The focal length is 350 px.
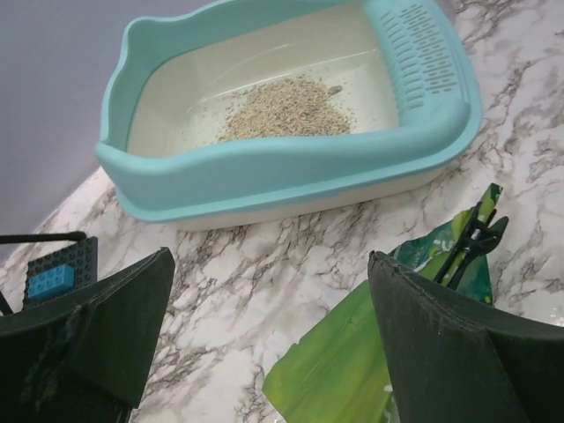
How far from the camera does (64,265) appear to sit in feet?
1.705

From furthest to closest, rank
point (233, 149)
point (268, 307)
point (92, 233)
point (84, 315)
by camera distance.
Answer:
1. point (92, 233)
2. point (268, 307)
3. point (233, 149)
4. point (84, 315)

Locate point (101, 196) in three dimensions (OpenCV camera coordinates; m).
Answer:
(-0.324, -0.033, 0.608)

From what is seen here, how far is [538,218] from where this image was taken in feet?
1.288

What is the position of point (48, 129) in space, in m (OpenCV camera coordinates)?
(-0.387, -0.142, 0.559)

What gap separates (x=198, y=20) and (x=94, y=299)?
0.522 meters

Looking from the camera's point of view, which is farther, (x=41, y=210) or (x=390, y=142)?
(x=41, y=210)

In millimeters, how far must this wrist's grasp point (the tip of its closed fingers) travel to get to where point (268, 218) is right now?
322

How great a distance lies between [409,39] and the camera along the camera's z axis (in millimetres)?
430

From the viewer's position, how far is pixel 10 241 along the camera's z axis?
47.4 centimetres

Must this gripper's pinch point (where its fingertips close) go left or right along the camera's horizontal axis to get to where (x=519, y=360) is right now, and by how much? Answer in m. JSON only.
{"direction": "right", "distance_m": 0.044}

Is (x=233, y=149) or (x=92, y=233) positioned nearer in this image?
(x=233, y=149)

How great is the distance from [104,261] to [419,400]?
0.551 m

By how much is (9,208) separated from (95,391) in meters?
0.647

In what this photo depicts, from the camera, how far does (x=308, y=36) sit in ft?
1.810

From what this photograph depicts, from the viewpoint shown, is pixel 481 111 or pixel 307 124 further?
pixel 307 124

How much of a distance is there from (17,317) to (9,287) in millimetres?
644

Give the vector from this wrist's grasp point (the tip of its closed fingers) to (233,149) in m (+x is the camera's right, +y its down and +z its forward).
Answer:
(-0.046, -0.086, 0.203)

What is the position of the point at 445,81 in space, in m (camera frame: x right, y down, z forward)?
(0.180, -0.150, 0.382)

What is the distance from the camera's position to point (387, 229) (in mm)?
437

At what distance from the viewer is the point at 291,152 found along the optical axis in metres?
0.352

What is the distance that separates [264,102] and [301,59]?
0.338ft

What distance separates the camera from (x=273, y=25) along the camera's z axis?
1.756 ft

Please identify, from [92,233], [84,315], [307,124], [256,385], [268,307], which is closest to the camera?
[84,315]

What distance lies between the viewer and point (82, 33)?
0.522m

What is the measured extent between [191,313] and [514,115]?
506 millimetres

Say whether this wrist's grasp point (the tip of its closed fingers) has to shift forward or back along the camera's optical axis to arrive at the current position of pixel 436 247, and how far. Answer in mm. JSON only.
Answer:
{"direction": "forward", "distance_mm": 117}
